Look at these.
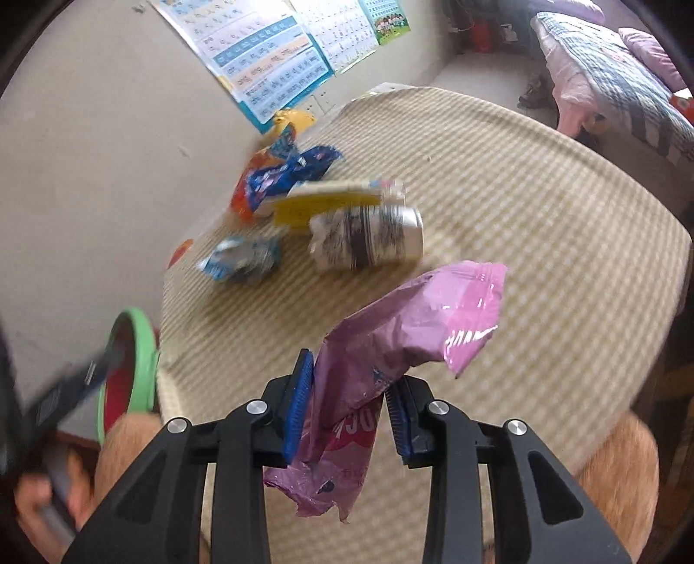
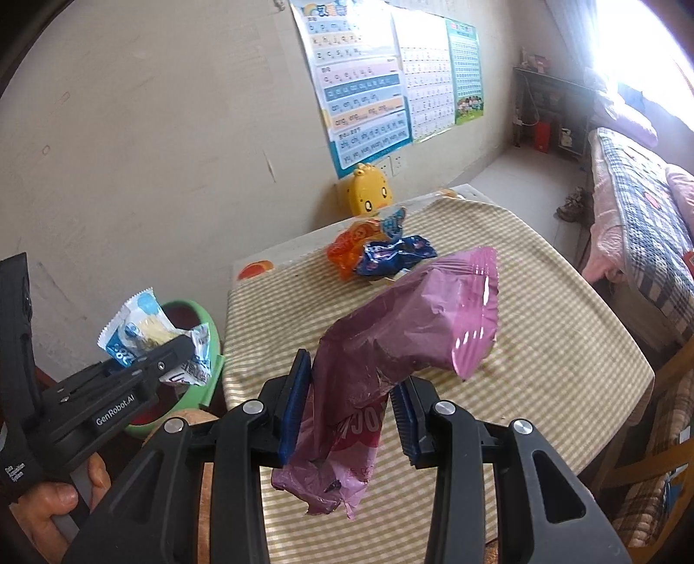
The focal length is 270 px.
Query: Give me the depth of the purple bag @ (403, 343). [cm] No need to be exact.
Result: About 8 centimetres
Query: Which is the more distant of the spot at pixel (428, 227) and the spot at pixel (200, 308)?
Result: The spot at pixel (428, 227)
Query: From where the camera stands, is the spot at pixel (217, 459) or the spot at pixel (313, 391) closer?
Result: The spot at pixel (217, 459)
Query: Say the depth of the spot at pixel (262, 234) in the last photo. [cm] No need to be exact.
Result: About 68 centimetres
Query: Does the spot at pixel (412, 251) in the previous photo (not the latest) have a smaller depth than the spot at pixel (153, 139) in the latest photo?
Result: Yes
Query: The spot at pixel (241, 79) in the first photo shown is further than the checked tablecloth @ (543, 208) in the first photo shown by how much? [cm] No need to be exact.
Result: About 33 centimetres
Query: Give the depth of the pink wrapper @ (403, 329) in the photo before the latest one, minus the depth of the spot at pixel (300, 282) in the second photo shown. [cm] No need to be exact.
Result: -33 centimetres
